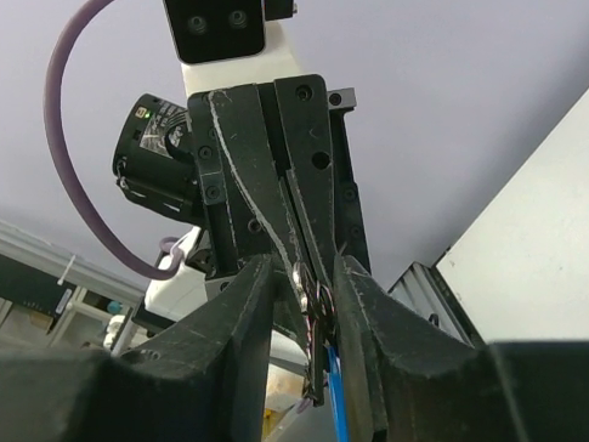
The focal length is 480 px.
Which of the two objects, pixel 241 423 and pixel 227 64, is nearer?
pixel 241 423

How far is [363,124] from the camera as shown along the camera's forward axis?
2.472 ft

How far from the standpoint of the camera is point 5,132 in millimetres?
700

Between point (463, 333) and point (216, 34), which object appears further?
point (463, 333)

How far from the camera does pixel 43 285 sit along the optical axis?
855 millimetres

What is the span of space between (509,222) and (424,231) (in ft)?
0.532

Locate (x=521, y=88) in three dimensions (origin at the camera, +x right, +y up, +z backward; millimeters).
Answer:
(368, 215, -749)

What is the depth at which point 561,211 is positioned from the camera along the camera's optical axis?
659 mm

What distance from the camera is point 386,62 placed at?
2.328 feet

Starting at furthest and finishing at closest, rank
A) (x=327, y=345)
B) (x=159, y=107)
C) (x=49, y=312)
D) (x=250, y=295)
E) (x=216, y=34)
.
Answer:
(x=49, y=312), (x=159, y=107), (x=216, y=34), (x=327, y=345), (x=250, y=295)

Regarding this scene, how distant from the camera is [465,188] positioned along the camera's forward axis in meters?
0.829

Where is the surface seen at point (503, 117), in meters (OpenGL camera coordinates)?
(0.346, 0.172, -0.771)

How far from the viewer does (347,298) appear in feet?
0.362

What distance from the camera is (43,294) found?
872mm

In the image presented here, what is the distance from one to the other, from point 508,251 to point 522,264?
0.037 meters

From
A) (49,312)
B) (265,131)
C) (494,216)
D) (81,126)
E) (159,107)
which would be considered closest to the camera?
(265,131)

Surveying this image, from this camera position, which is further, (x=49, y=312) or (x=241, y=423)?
(x=49, y=312)

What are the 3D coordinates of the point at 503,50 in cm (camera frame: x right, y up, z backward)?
(32.5, 26.5, -71.7)

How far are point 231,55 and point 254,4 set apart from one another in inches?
1.06

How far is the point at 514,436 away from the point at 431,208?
0.843 m

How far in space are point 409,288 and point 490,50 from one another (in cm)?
42.7

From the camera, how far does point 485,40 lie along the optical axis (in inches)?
27.85

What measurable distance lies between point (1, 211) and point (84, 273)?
0.157 meters
